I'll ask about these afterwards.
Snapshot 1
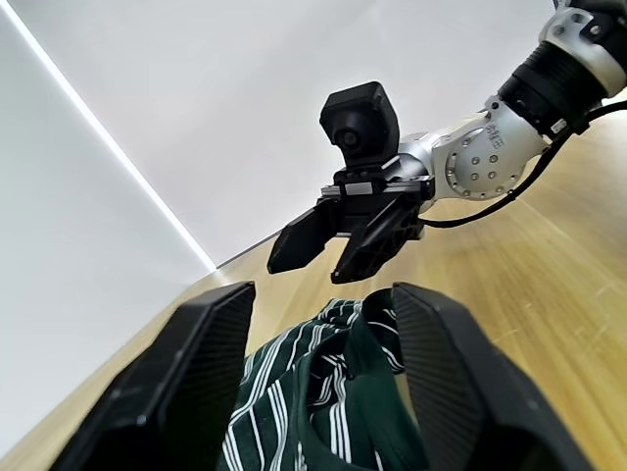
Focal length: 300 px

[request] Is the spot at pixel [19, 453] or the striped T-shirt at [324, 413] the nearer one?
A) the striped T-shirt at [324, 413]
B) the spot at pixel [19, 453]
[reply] A) the striped T-shirt at [324, 413]
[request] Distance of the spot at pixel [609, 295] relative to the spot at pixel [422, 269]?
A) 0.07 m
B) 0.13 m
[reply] B) 0.13 m
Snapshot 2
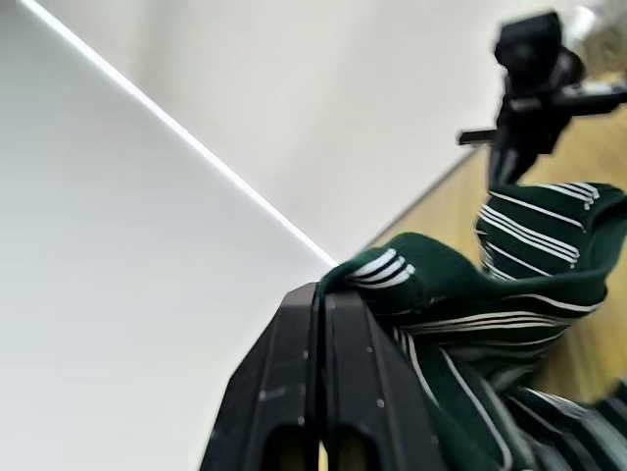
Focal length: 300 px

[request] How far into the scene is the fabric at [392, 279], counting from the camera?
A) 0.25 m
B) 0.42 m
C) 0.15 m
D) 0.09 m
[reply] D) 0.09 m
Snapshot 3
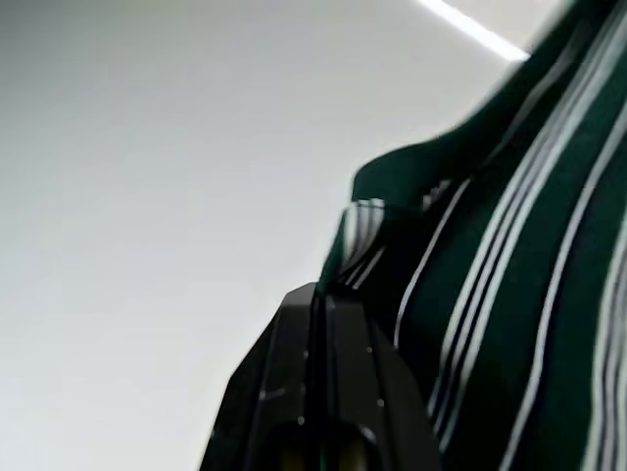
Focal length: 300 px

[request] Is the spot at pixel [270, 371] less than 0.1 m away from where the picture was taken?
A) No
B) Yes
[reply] B) Yes
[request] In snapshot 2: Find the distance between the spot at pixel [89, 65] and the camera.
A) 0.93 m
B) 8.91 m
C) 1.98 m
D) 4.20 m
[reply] A) 0.93 m
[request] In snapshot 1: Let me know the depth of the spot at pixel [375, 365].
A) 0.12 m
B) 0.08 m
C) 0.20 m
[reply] C) 0.20 m
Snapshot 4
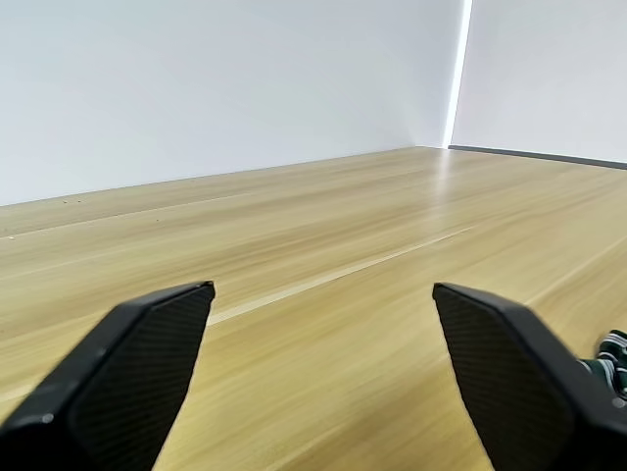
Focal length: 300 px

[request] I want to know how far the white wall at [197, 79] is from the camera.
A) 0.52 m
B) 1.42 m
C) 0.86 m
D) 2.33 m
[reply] A) 0.52 m
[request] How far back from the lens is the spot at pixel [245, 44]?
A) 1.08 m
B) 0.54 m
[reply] B) 0.54 m
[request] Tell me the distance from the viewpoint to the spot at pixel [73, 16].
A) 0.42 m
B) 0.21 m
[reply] A) 0.42 m
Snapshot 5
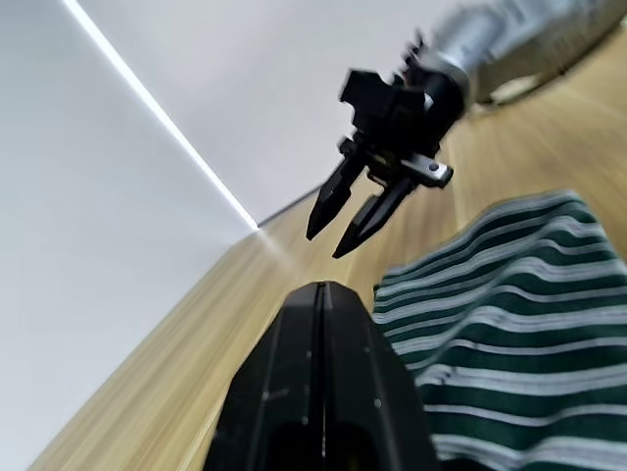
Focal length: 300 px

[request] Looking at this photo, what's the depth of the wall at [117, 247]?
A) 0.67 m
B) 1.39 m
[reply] A) 0.67 m
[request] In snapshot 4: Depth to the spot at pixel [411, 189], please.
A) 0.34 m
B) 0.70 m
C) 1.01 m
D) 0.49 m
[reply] D) 0.49 m
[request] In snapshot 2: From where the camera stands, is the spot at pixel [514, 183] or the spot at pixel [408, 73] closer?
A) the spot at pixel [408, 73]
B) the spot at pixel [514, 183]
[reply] B) the spot at pixel [514, 183]
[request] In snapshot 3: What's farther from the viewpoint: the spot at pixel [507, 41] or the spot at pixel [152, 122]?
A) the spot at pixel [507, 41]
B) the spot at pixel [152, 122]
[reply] A) the spot at pixel [507, 41]
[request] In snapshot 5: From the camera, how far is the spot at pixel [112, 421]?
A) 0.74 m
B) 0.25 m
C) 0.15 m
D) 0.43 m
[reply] D) 0.43 m
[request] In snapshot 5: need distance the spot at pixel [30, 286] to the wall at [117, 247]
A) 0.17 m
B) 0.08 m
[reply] A) 0.17 m
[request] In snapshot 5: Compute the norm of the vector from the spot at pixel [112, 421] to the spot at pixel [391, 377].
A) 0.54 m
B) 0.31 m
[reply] A) 0.54 m
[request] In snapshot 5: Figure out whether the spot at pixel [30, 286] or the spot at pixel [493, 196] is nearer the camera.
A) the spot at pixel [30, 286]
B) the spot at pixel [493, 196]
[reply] B) the spot at pixel [493, 196]
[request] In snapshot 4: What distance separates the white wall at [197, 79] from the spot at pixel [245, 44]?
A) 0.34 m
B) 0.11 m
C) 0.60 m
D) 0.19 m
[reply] B) 0.11 m
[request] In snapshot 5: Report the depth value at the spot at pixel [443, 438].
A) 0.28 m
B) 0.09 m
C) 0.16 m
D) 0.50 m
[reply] C) 0.16 m
